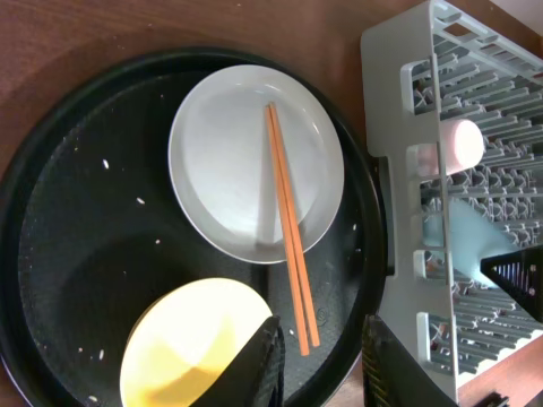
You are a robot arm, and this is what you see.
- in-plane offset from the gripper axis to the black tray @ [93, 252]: left 17.3 cm / down 7.9 cm
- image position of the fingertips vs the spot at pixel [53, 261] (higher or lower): lower
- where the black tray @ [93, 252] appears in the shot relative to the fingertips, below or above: above
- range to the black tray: 27.1 cm
